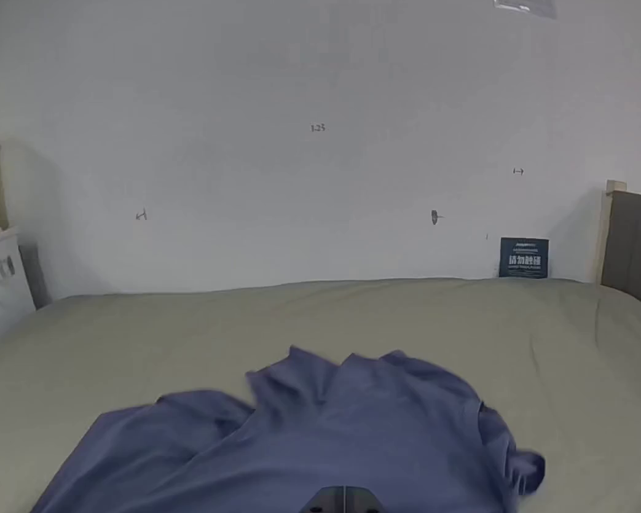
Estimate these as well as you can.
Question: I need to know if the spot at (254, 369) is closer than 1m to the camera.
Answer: yes

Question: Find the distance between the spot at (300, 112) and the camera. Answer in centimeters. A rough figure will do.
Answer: roughly 102cm

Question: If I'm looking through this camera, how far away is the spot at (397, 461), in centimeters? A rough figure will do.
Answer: roughly 31cm

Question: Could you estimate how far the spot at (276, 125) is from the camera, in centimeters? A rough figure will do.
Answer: roughly 104cm

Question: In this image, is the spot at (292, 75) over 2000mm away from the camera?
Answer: no

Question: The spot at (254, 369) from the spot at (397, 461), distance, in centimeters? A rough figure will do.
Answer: roughly 31cm

